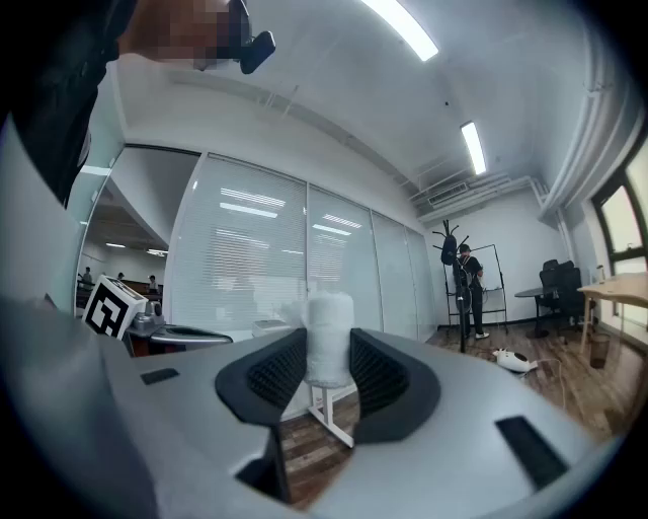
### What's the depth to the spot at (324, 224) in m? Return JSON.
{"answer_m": 1.6}

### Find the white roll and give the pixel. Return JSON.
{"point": [327, 338]}

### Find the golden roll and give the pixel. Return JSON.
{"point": null}

